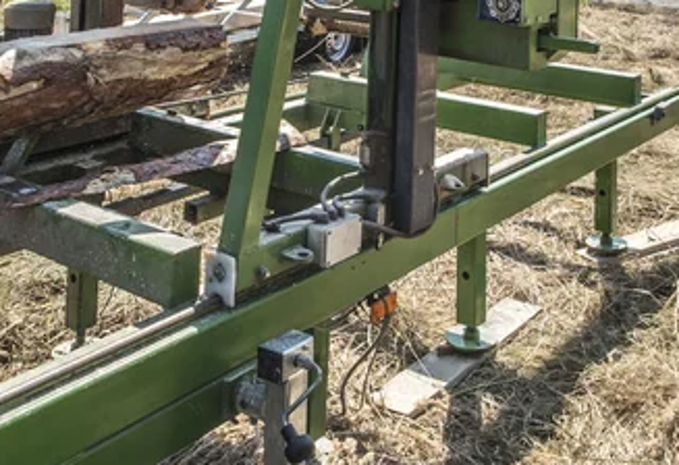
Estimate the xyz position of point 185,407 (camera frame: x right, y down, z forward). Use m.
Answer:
(-0.34, 0.39, 2.45)

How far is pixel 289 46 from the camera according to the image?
8.50 ft

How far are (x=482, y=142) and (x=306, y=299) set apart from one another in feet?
13.8

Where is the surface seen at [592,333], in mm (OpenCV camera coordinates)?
(1006, 400, 4384)

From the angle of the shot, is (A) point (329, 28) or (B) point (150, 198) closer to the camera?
(B) point (150, 198)

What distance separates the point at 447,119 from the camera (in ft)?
14.7

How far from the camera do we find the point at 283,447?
8.37 ft

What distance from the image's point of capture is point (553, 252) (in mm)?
5141

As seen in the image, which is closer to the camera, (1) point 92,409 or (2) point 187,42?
(1) point 92,409

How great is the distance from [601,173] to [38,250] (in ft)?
9.35

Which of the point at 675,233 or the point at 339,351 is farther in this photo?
the point at 675,233

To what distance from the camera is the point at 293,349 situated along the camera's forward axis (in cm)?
249

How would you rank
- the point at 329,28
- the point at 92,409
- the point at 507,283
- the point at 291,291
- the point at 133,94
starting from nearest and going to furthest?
the point at 92,409
the point at 291,291
the point at 133,94
the point at 507,283
the point at 329,28

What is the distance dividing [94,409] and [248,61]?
591cm

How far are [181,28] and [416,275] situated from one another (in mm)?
1840

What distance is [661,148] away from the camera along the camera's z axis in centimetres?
672

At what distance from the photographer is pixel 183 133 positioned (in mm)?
3634

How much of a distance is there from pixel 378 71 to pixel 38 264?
232cm

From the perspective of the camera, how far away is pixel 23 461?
82.8 inches

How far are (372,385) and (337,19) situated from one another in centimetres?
298

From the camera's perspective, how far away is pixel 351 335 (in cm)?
430

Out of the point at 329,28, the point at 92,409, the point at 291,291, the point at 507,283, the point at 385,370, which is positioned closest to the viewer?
the point at 92,409

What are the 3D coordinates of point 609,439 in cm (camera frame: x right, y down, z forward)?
(88, 68, 360)
